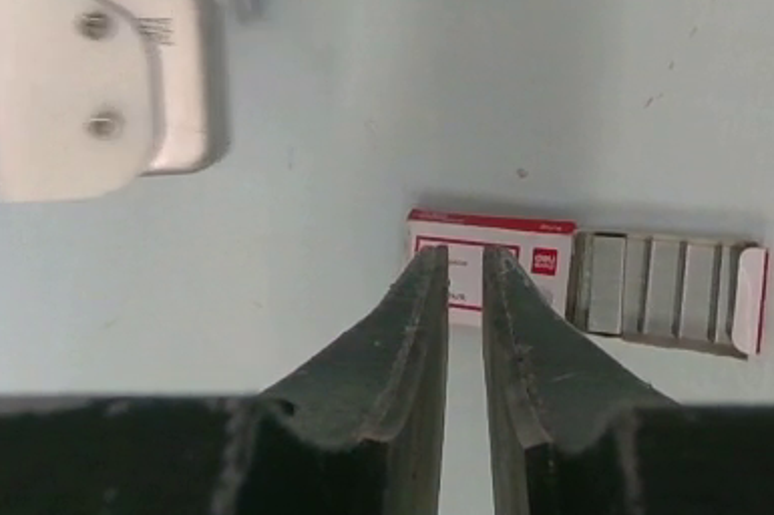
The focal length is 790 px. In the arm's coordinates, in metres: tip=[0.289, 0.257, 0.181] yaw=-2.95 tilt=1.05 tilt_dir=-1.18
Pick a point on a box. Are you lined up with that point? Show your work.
Box: at (537, 242)
Going straight down, the gripper lands at: (601, 273)
Gap right in the picture ≈ -0.024 m
Gap up in the picture ≈ 0.012 m
Picture right, in the arm's axes = (cos(yaw), sin(yaw)) = (cos(-2.95), sin(-2.95)) = (-0.982, -0.190)
Picture up, in the arm's axes = (-sin(yaw), cos(yaw)) = (0.190, -0.982)
Move = gap right · picture right + gap up · picture up = -0.024 · (-0.982, -0.190) + 0.012 · (0.190, -0.982) = (0.026, -0.007) m
New position = tip + move = (0.289, 0.257) + (0.026, -0.007) = (0.315, 0.250) m
Length of the move = √(0.026² + (-0.007)²) = 0.027 m
Lined up (within 0.02 m)? 0.027 ≥ 0.02, so no
